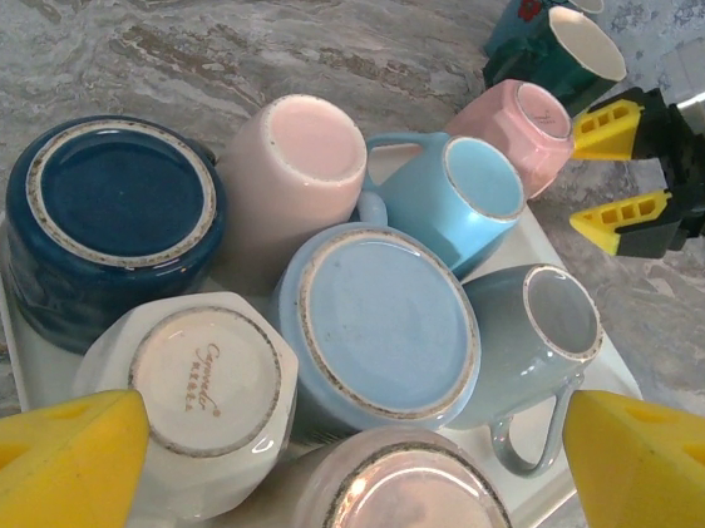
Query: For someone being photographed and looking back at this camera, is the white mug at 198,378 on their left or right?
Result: right
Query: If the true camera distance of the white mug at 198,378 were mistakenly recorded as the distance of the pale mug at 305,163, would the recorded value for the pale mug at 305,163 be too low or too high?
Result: too low
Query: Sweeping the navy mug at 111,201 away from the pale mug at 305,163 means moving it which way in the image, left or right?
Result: left
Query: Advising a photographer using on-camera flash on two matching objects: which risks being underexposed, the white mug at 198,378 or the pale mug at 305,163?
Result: the pale mug
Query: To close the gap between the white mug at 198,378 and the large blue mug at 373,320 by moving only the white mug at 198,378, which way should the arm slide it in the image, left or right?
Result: right
